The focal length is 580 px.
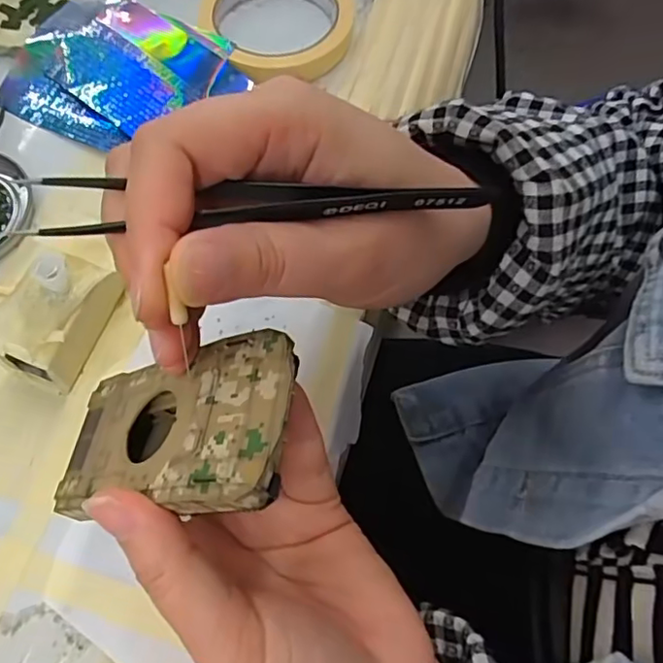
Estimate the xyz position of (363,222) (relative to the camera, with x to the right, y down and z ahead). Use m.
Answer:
(0.008, -0.030, 0.163)

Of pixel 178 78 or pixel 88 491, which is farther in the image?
pixel 178 78

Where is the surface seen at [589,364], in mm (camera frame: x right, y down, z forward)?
(112, 15, 282)

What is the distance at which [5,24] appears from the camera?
14.42 inches

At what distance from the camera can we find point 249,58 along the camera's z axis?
0.35m

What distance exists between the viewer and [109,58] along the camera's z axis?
1.125 feet

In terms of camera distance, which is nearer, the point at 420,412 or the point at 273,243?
the point at 273,243

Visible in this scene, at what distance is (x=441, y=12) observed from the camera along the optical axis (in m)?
0.40

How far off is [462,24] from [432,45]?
33 mm

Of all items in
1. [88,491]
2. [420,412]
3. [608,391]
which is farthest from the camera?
[420,412]

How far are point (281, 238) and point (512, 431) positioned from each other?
23.0cm

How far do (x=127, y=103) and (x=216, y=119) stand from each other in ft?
0.76

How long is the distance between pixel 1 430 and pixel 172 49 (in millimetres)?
245

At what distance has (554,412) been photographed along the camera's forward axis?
0.30m

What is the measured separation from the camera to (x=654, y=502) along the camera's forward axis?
194 mm

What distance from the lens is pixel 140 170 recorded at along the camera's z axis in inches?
5.37

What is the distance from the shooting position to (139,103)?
33.4 centimetres

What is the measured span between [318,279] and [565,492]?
0.17 metres

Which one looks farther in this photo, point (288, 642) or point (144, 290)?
point (288, 642)

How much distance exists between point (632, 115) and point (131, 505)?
0.31 metres

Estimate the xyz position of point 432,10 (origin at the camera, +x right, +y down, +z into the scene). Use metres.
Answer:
(0.062, -0.210, 0.394)

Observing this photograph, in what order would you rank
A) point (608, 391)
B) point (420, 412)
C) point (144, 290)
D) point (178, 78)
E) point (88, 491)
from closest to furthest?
1. point (144, 290)
2. point (88, 491)
3. point (608, 391)
4. point (178, 78)
5. point (420, 412)

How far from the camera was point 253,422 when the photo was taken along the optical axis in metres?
0.15
